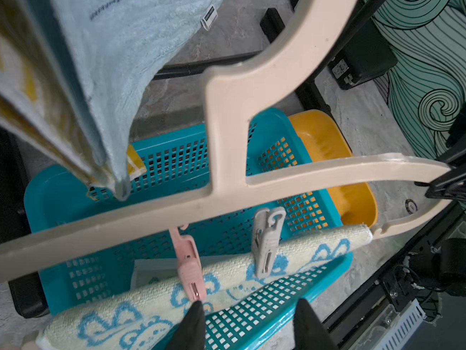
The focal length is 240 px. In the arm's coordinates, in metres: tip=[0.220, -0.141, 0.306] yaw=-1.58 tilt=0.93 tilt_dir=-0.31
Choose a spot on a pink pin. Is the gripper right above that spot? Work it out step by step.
Pink pin: at (188, 264)
Going straight down, the gripper lands at: (174, 287)
Gap right in the picture ≈ -0.014 m (measured in the arm's xy plane; from this camera angle, the point appears right of the landing spot)
Gap up in the picture ≈ 0.018 m
Picture right, in the arm's axes = (cos(yaw), sin(yaw)) = (cos(-1.58), sin(-1.58)) = (-0.009, -1.000)
Picture up, in the arm's axes = (-sin(yaw), cos(yaw)) = (1.000, -0.009)
Move = gap right × picture right + gap up × picture up = -0.014 × (-0.009, -1.000) + 0.018 × (1.000, -0.009) = (0.018, 0.014) m
New position = tip + move = (0.220, -0.141) + (0.018, 0.014) = (0.238, -0.127) m
Length of the move = √(0.018² + 0.014²) = 0.023 m
Lined up (within 0.02 m)? 0.023 ≥ 0.02, so no
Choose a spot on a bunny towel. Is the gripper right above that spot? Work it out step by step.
Bunny towel: at (119, 323)
Going straight down, the gripper lands at: (174, 287)
Gap right in the picture ≈ -0.053 m
Gap up in the picture ≈ -0.017 m
Picture right, in the arm's axes = (cos(yaw), sin(yaw)) = (cos(-1.58), sin(-1.58)) = (-0.009, -1.000)
Picture up, in the arm's axes = (-sin(yaw), cos(yaw)) = (1.000, -0.009)
Move = gap right × picture right + gap up × picture up = -0.053 × (-0.009, -1.000) + (-0.017) × (1.000, -0.009) = (-0.017, 0.053) m
New position = tip + move = (0.220, -0.141) + (-0.017, 0.053) = (0.203, -0.088) m
Length of the move = √((-0.017)² + 0.053²) = 0.056 m
Lined up (within 0.02 m)? 0.056 ≥ 0.02, so no
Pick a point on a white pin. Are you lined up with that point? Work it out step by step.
White pin: at (265, 242)
Going straight down, the gripper lands at: (174, 287)
Gap right in the picture ≈ 0.036 m
Gap up in the picture ≈ 0.032 m
Picture right, in the arm's axes = (cos(yaw), sin(yaw)) = (cos(-1.58), sin(-1.58)) = (-0.009, -1.000)
Picture up, in the arm's axes = (-sin(yaw), cos(yaw)) = (1.000, -0.009)
Move = gap right × picture right + gap up × picture up = 0.036 × (-0.009, -1.000) + 0.032 × (1.000, -0.009) = (0.032, -0.036) m
New position = tip + move = (0.220, -0.141) + (0.032, -0.036) = (0.252, -0.177) m
Length of the move = √(0.032² + (-0.036)²) = 0.048 m
Lined up (within 0.02 m)? 0.048 ≥ 0.02, so no
